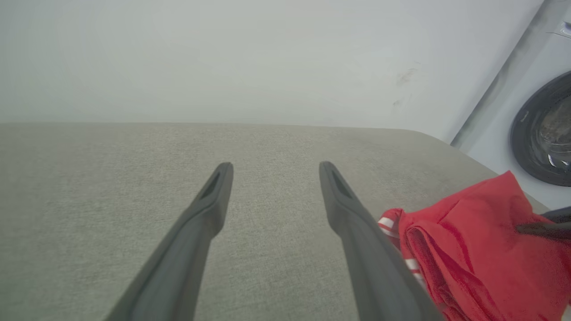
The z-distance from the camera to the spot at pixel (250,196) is 0.252 m.
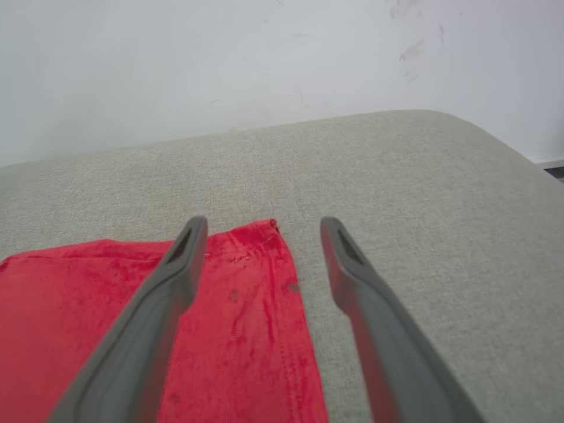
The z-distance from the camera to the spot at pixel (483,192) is 0.257 m.
